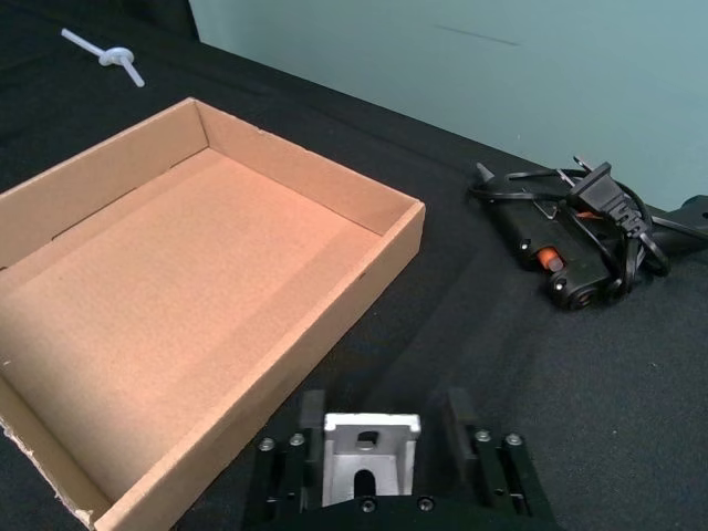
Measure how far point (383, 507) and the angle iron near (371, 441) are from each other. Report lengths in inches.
2.2 inches
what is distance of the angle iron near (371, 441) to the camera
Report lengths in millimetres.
156 millimetres
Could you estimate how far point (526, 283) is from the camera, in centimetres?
25.5 centimetres
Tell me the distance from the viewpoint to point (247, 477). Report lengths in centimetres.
18.7 centimetres
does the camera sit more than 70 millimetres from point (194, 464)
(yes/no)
yes
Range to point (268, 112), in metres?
0.380 metres
